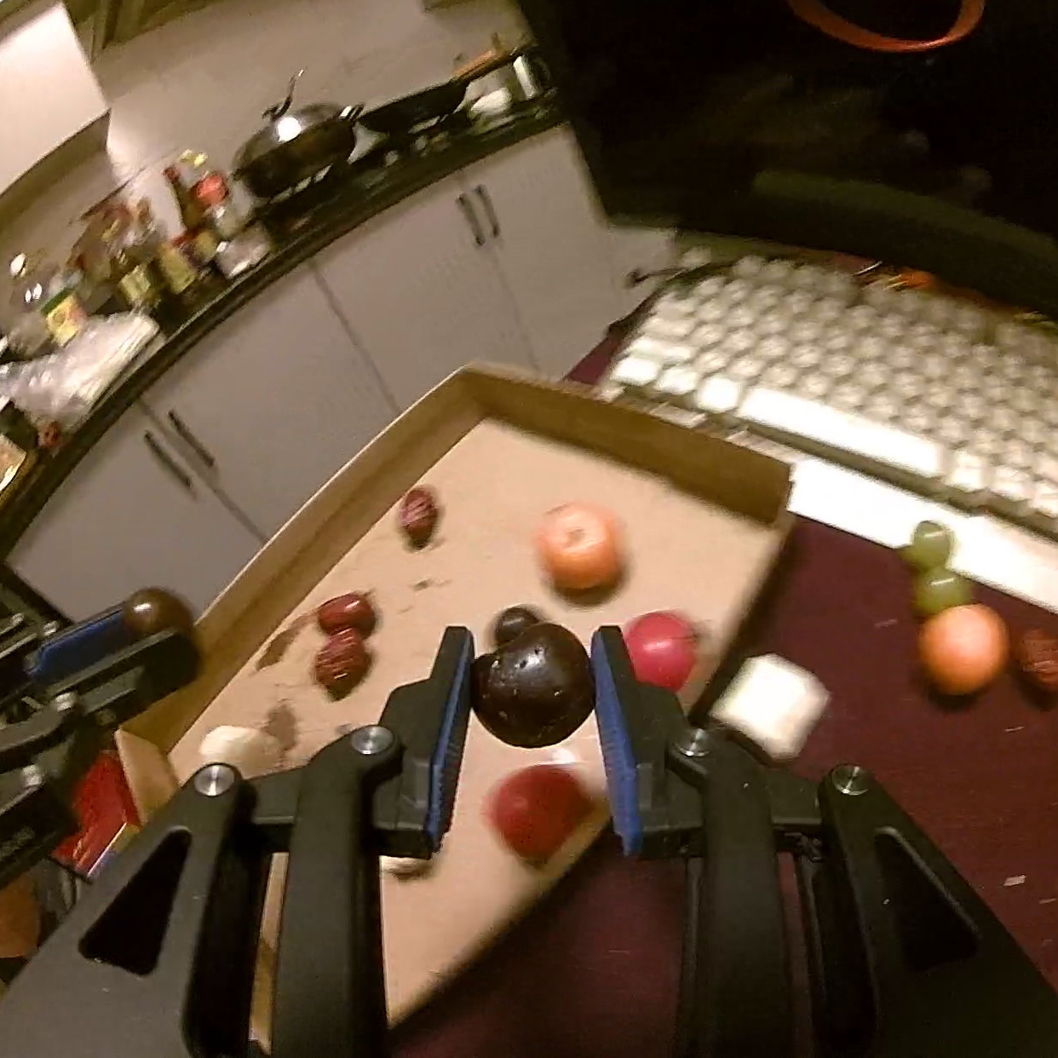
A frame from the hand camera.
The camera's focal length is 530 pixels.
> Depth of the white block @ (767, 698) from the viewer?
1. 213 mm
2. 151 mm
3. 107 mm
2.
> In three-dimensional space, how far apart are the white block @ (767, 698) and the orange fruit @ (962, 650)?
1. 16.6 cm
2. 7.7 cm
2.
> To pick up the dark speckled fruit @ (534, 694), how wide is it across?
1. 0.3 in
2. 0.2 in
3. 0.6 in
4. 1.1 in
4.
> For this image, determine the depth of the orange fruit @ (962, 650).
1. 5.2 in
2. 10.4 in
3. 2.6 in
1.
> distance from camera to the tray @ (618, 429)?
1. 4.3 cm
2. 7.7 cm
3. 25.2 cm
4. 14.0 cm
3.
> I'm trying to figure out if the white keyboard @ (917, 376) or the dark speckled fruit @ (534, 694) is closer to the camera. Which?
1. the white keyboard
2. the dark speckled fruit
2.
